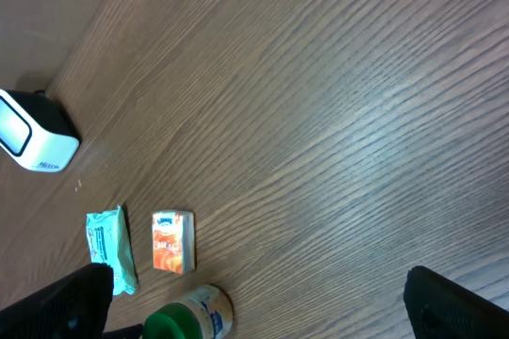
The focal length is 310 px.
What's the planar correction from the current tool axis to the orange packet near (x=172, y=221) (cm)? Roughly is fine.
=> The gripper should go 11 cm left and 15 cm down.
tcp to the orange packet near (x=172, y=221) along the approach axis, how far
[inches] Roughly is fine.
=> It's 10 in.
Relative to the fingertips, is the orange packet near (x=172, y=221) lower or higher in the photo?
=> The orange packet near (x=172, y=221) is higher in the photo.
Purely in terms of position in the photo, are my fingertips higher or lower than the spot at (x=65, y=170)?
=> The fingertips are lower in the photo.
